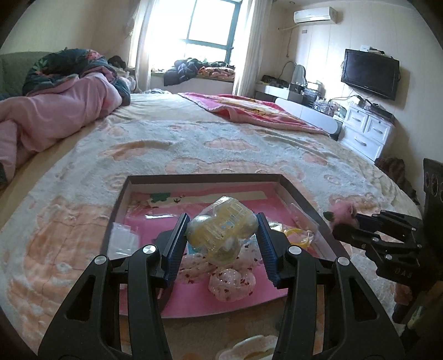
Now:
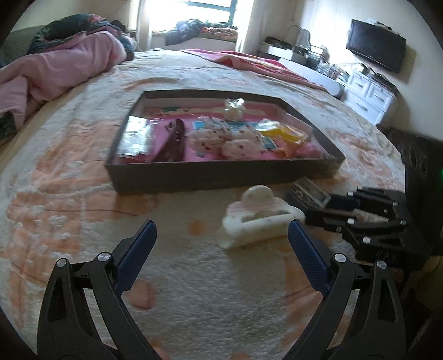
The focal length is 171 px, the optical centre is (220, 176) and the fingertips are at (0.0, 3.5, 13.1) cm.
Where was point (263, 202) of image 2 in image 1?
[254, 346]
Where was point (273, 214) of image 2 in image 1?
[263, 353]
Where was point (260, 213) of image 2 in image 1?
[250, 355]
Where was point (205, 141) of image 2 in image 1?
[190, 272]
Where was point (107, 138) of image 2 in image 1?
[93, 237]
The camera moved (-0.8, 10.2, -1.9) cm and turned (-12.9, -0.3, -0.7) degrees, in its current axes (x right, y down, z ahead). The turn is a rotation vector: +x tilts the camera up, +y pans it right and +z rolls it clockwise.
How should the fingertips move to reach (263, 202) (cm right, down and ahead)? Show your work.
Match in image 1: (254, 346)
Lens distortion: too large to triangulate
Estimated depth ≈ 13.7 cm
Right of the camera = (x − centre x) × depth / focal length = (263 − 220) × 13.7 / 171 = 3.4 cm
Down from the camera = (y − centre y) × depth / focal length = (202 − 176) × 13.7 / 171 = 2.1 cm
From the fingertips = (right, down, depth) − fingertips = (3.4, 2.1, 13.7) − (0.0, 3.5, 13.1) = (3.4, -1.4, 0.6) cm
If I closed now, would that point be between the fingertips? maybe
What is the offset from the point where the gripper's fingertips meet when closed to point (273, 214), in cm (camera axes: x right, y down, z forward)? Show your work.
Match in image 1: (263, 353)
Lens distortion: too large to triangulate
Estimated depth ≈ 13.3 cm
Right of the camera ≈ 4.3 cm
Down from the camera ≈ 3.1 cm
From the fingertips = (right, down, depth) − fingertips = (4.3, 3.1, 13.3) − (0.0, 3.5, 13.1) = (4.3, -0.4, 0.2) cm
If I closed now, would that point be between the fingertips? maybe
